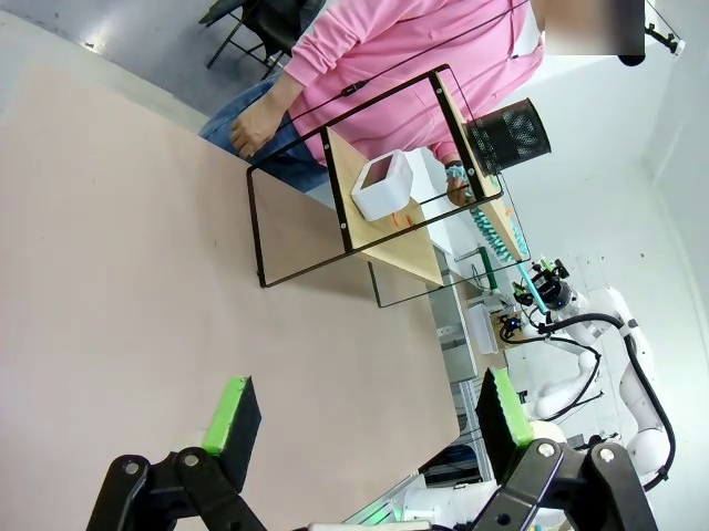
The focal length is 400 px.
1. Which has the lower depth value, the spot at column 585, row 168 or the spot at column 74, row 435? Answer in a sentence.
The spot at column 585, row 168 and the spot at column 74, row 435 differ in depth, and the closer of them is the spot at column 74, row 435.
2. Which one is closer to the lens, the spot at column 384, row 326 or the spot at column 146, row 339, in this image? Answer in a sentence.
In the depth comparison of the spot at column 384, row 326 and the spot at column 146, row 339, the closer one is the spot at column 146, row 339.
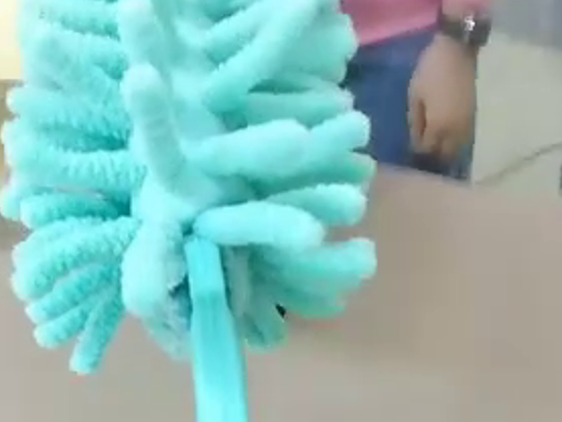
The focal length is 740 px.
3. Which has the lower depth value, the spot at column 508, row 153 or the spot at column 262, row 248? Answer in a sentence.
The spot at column 508, row 153 and the spot at column 262, row 248 differ in depth, and the closer of them is the spot at column 262, row 248.
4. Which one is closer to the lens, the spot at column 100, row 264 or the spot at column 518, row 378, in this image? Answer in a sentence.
In the depth comparison of the spot at column 100, row 264 and the spot at column 518, row 378, the closer one is the spot at column 100, row 264.
